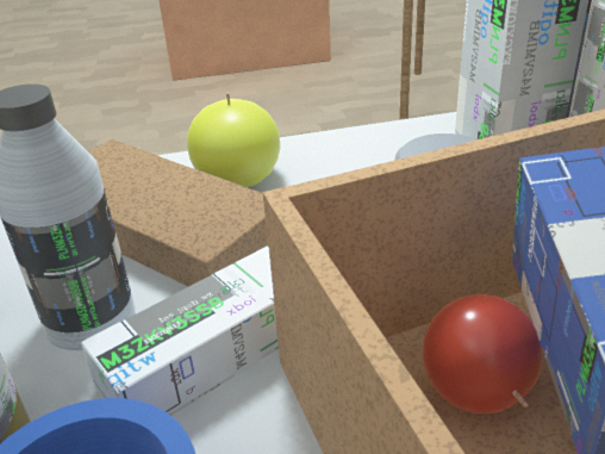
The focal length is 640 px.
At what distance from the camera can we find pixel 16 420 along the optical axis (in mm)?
317

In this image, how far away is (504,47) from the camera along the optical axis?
0.49 metres

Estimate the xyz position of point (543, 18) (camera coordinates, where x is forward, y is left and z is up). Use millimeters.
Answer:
(490, -188, 163)

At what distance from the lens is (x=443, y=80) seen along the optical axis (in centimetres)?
228.1

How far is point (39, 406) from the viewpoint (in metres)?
0.37

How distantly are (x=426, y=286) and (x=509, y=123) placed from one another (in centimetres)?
22.4

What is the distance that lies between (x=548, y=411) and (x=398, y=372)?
6.52 inches

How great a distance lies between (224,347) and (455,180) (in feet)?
0.51

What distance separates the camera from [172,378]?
1.129ft

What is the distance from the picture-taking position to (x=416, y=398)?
0.681 feet

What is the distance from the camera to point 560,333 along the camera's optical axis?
0.28 m

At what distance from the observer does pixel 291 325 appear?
328mm

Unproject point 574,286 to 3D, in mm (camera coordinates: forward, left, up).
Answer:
(252, -108, -24)
